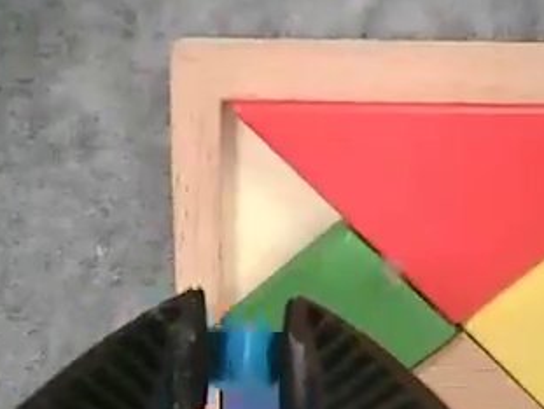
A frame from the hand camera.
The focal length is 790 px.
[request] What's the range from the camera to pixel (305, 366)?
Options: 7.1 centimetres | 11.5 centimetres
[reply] 11.5 centimetres
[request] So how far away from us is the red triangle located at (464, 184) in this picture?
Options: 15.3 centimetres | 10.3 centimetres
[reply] 15.3 centimetres
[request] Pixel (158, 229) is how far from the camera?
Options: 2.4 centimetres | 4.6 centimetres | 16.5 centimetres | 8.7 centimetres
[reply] 16.5 centimetres
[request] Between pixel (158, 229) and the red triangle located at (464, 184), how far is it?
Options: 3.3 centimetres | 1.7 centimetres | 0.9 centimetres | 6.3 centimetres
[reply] 6.3 centimetres
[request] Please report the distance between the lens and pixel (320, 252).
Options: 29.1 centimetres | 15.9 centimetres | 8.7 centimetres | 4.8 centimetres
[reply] 15.9 centimetres
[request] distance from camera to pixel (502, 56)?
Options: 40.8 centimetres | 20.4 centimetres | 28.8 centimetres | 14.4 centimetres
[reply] 14.4 centimetres
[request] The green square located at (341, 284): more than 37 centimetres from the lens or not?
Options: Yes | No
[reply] No
